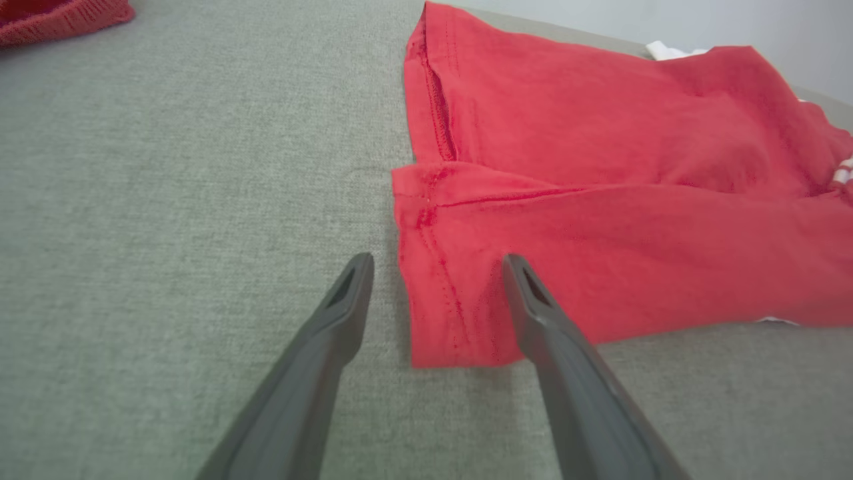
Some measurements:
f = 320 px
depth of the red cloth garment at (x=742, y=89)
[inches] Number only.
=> 8.0
